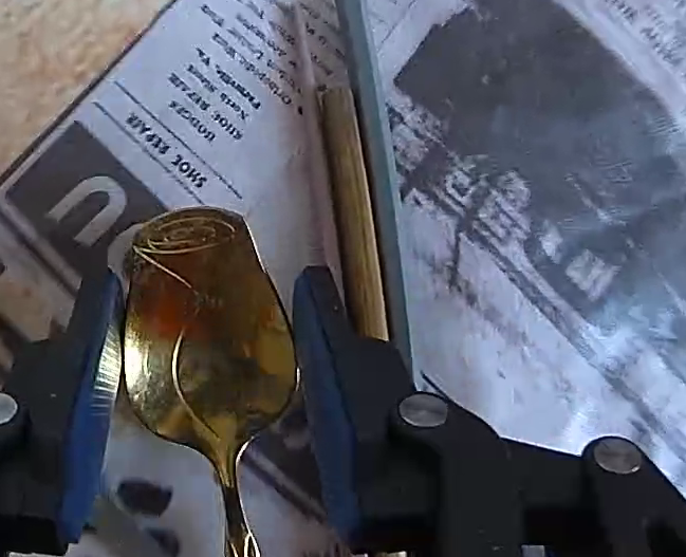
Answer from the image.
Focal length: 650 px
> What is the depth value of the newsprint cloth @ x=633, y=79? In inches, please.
About 6.6 in.
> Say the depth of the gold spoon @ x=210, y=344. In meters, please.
The gold spoon @ x=210, y=344 sits about 0.118 m away.
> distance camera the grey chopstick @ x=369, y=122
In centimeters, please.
Depth: 14.5 cm.
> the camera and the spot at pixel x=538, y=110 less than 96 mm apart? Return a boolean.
false
